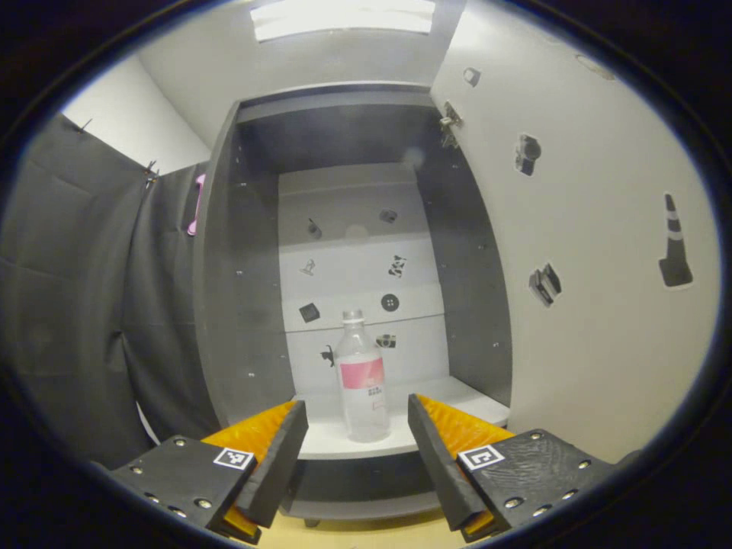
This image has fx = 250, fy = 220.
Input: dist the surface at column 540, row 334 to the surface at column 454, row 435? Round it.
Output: 18 cm.
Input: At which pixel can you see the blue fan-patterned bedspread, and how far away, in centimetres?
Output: No blue fan-patterned bedspread in this image.
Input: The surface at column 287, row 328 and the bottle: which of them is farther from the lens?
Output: The surface at column 287, row 328.
